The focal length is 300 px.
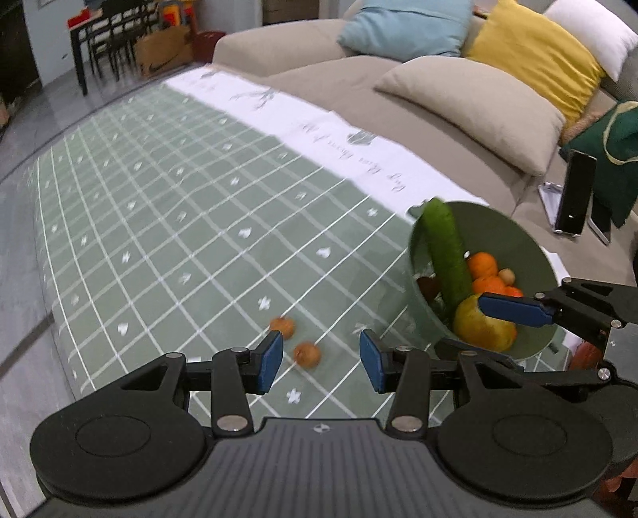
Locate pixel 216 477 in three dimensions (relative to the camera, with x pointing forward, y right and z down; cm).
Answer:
(4.4, -2.0, 4.0)

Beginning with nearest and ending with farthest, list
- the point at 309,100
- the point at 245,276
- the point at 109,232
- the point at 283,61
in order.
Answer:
the point at 245,276, the point at 109,232, the point at 309,100, the point at 283,61

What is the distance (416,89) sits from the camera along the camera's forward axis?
0.56 m

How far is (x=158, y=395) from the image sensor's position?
66 mm

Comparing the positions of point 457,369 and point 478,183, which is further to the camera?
point 478,183

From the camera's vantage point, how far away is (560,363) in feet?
0.94

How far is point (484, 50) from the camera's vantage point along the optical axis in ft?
2.17

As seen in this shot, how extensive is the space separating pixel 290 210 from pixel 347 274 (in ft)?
0.41

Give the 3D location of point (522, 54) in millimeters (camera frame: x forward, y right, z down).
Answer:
(577, 621, -653)

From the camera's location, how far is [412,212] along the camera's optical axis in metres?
0.30

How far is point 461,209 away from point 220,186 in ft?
1.12

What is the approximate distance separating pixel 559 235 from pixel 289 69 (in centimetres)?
84.1

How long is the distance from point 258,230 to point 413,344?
23.6 cm

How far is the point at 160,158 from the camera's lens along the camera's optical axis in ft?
1.52

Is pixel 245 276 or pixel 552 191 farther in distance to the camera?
pixel 552 191

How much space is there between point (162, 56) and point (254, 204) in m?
2.32

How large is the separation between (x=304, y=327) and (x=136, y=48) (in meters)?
2.69

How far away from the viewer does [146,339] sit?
0.940 ft

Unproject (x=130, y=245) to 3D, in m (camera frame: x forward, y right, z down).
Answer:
(0.355, -0.266, -0.029)

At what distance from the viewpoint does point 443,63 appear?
59.5 centimetres

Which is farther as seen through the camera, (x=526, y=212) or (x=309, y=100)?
(x=309, y=100)

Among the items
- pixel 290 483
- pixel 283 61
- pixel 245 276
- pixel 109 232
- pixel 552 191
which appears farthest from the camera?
pixel 283 61

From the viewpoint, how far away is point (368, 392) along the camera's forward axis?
0.901 feet
